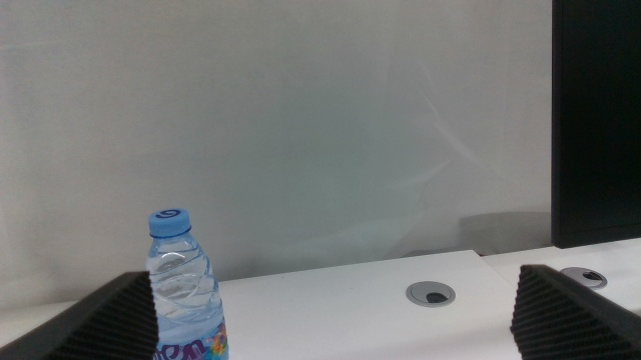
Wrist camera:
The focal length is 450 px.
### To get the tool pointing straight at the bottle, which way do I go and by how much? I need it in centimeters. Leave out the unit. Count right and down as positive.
[-10.8, 16.8]

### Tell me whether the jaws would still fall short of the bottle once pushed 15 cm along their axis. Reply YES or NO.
YES

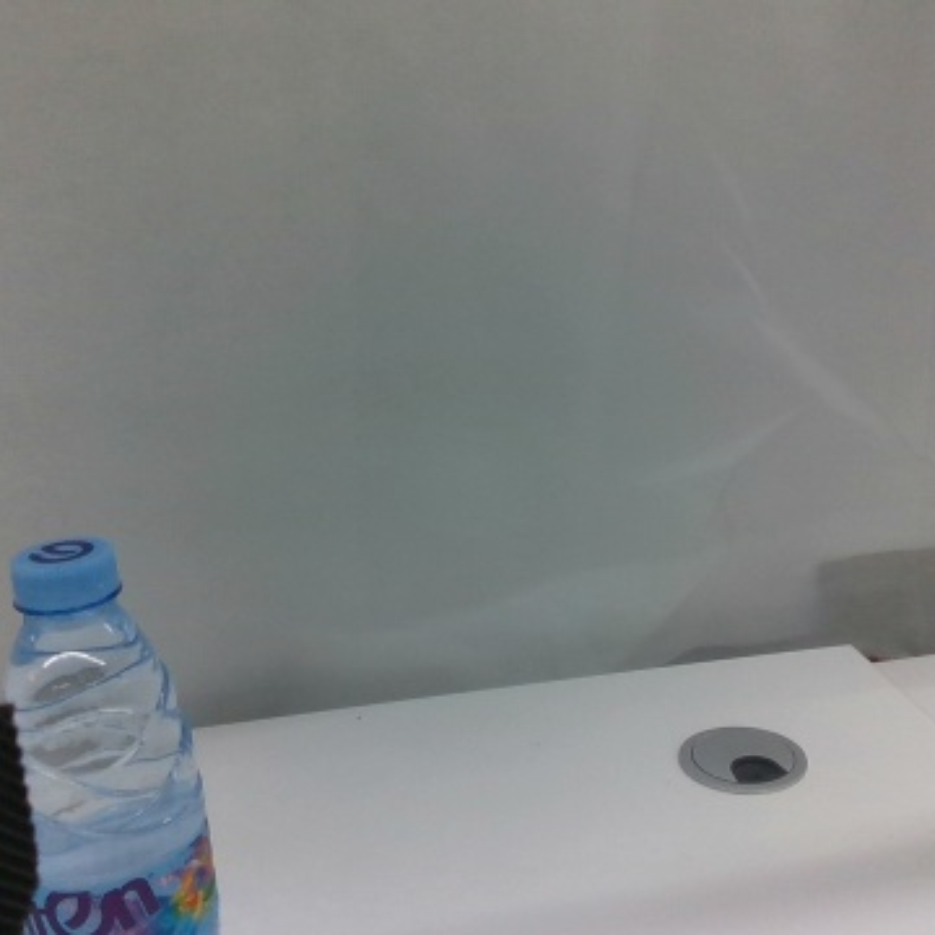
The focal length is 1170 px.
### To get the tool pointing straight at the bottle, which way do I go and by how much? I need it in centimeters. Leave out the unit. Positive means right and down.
[-10.9, 13.7]

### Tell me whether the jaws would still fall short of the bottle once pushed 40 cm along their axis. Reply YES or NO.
NO

